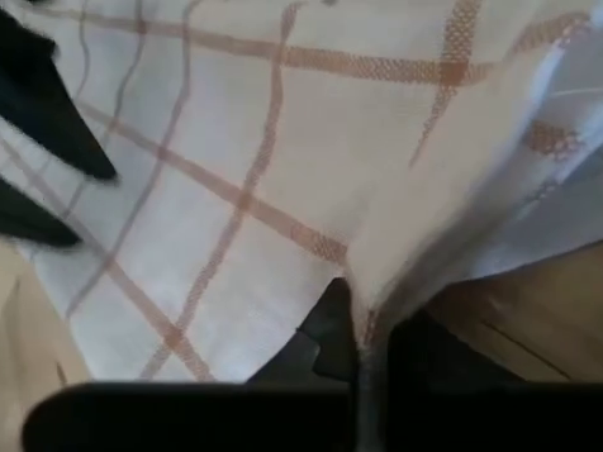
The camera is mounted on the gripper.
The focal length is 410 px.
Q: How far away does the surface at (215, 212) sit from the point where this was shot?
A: 16.4 centimeters
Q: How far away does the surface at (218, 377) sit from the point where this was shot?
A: 13.9 centimeters
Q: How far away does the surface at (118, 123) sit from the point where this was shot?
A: 23.2 centimeters
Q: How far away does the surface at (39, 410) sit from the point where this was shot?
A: 3.5 centimeters
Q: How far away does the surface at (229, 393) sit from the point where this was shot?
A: 3.4 centimeters
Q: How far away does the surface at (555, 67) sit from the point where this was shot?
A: 8.9 centimeters
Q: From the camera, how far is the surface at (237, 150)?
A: 16.4 centimeters
